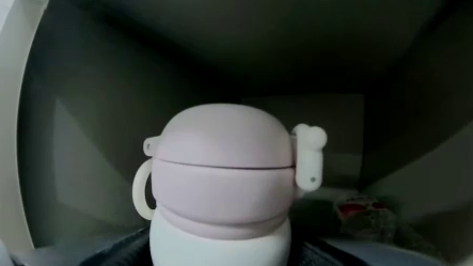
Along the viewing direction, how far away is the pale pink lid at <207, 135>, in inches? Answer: Around 2.3 inches.
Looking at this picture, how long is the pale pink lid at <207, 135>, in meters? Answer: close to 0.054 meters
